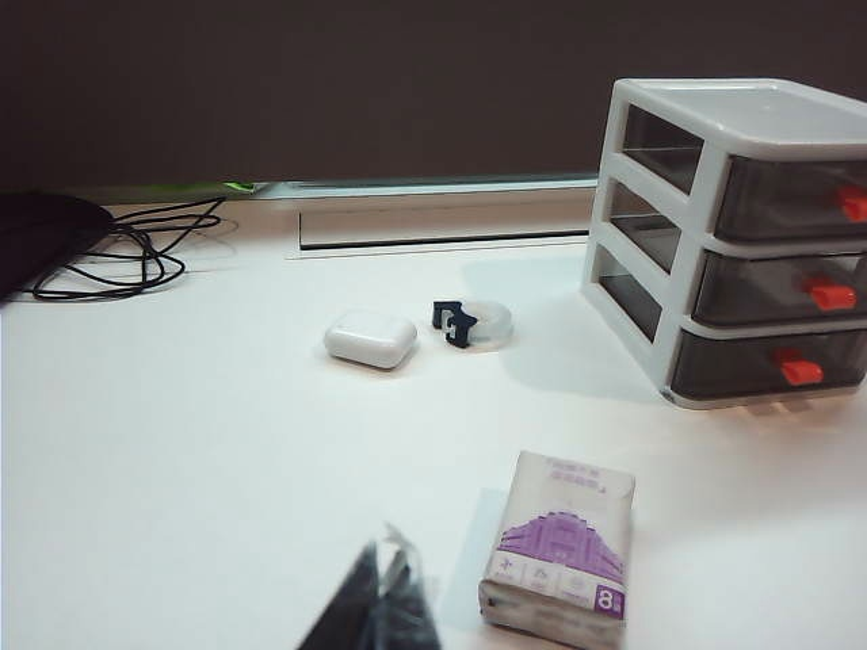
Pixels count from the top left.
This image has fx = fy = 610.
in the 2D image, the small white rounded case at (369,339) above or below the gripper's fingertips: Above.
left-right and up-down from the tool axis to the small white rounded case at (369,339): Left 0.041 m and down 0.116 m.
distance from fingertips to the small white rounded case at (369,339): 0.297 m.
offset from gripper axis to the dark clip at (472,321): Right 0.025 m and down 0.119 m.
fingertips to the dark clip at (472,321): 0.325 m.
